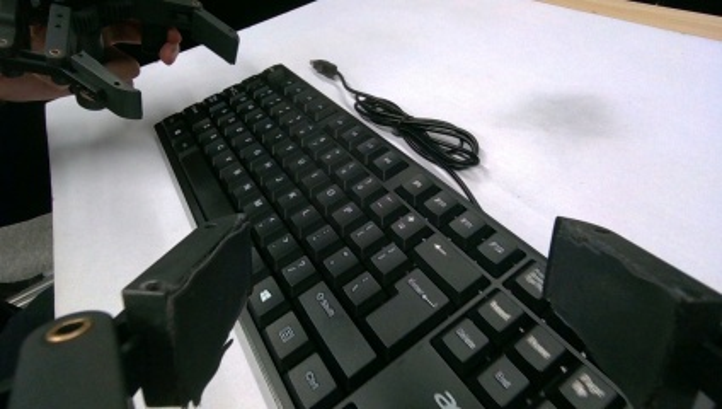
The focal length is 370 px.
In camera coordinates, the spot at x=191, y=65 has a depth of four hundred thirty-one millimetres.
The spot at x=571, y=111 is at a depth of two hundred sixty-three millimetres.
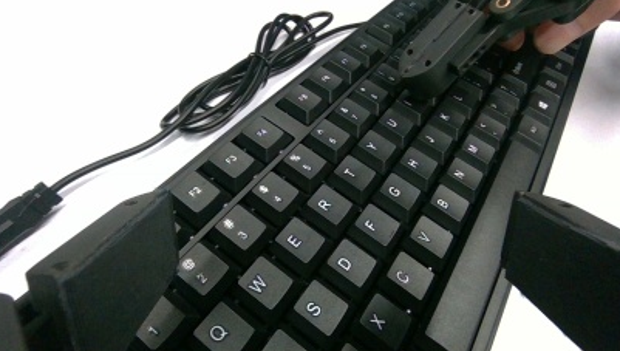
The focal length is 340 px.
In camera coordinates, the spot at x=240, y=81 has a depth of one hundred eighty-six millimetres.
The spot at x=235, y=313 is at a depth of one hundred three millimetres.
